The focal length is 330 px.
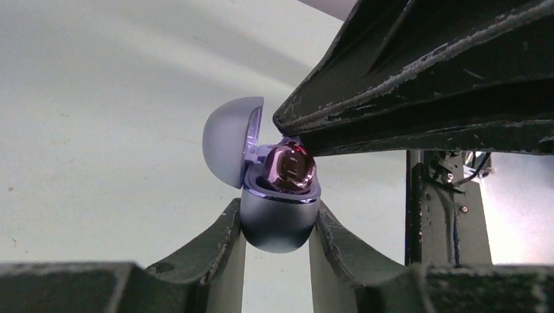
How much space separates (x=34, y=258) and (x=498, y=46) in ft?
1.258

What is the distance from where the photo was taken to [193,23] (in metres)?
0.562

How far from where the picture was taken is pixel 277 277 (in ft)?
0.219

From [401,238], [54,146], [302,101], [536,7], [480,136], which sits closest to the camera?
[536,7]

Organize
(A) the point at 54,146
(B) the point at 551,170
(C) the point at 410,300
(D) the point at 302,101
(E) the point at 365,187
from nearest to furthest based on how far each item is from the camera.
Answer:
(C) the point at 410,300 → (D) the point at 302,101 → (A) the point at 54,146 → (E) the point at 365,187 → (B) the point at 551,170

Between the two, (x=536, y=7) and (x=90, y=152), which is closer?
(x=536, y=7)

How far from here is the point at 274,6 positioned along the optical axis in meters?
0.664

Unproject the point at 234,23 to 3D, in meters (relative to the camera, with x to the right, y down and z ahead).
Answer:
(-0.077, -0.238, 0.593)

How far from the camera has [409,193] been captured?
1.639 feet

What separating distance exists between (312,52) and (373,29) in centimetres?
53.2

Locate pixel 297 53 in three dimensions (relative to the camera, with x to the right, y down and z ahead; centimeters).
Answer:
(3.7, -18.8, 60.0)

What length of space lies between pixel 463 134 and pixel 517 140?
0.043 feet

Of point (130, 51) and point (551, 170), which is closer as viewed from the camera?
point (130, 51)

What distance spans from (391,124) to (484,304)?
0.072 metres

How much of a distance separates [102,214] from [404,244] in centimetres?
38.0

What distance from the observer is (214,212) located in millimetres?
385

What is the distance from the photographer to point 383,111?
9.2 cm

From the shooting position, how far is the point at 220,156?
0.106 metres

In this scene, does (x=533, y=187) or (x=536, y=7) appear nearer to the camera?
(x=536, y=7)

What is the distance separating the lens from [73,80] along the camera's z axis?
42.9 cm

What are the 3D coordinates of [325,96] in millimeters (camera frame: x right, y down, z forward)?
(16, -19, 103)

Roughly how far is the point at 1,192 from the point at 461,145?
16.07 inches

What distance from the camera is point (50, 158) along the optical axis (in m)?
0.364
